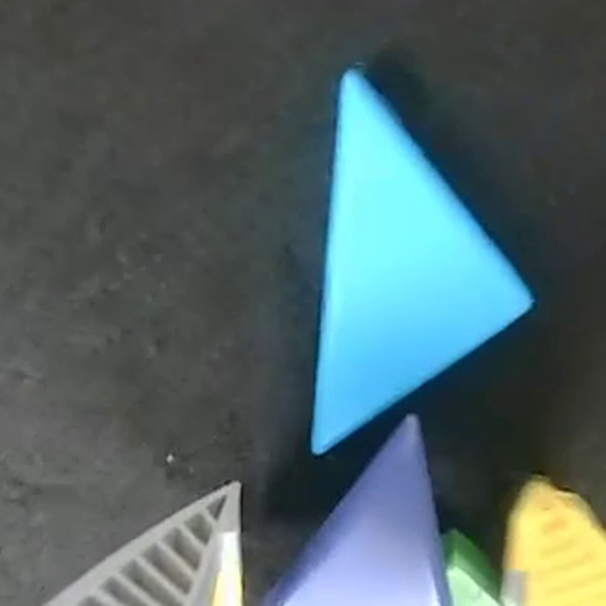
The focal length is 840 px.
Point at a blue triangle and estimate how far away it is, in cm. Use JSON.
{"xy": [421, 288], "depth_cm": 9.4}
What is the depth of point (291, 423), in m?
0.11
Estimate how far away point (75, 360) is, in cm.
10.9
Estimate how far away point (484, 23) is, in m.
0.09
